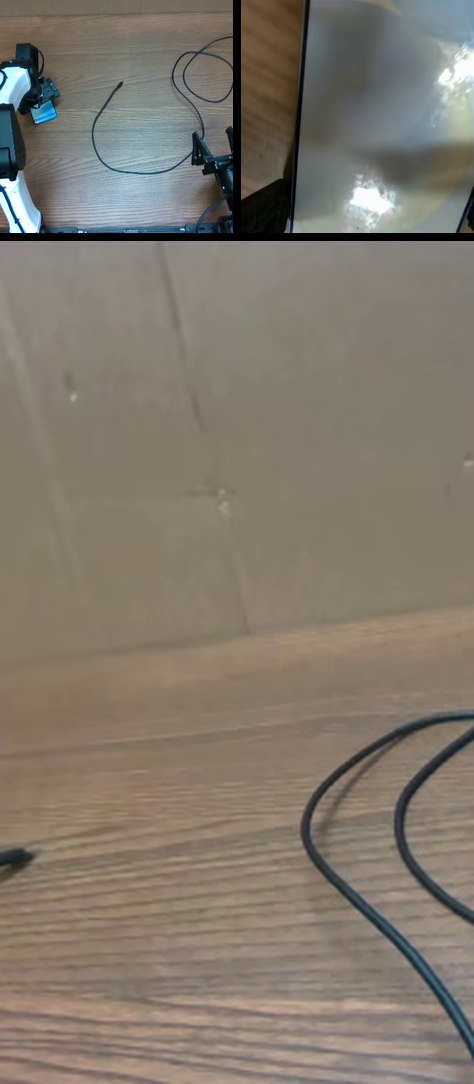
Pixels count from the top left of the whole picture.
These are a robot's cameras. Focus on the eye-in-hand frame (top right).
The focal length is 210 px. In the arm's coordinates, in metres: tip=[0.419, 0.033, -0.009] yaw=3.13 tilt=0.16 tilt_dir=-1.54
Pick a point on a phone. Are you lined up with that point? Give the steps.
Phone: pixel (395, 116)
Going straight down, the gripper lands at: (380, 191)
Error right in the image ≈ 0.006 m
Error up in the image ≈ 0.036 m
Image right, in the arm's axes = (cos(yaw), sin(yaw)) = (cos(3.13), sin(3.13)) = (-1.000, 0.012)
Image up, in the arm's axes = (-sin(yaw), cos(yaw)) = (-0.012, -1.000)
Move = error right × image right + error up × image up = 0.006 × (-1.000, 0.012) + 0.036 × (-0.012, -1.000) = (-0.006, -0.036) m
New position = tip + move = (0.419, 0.033) + (-0.006, -0.036) = (0.413, -0.003) m
Length of the move = √((-0.006)² + (-0.036)²) = 0.036 m
Lined up (within 0.02 m)? 0.036 ≥ 0.02, so no
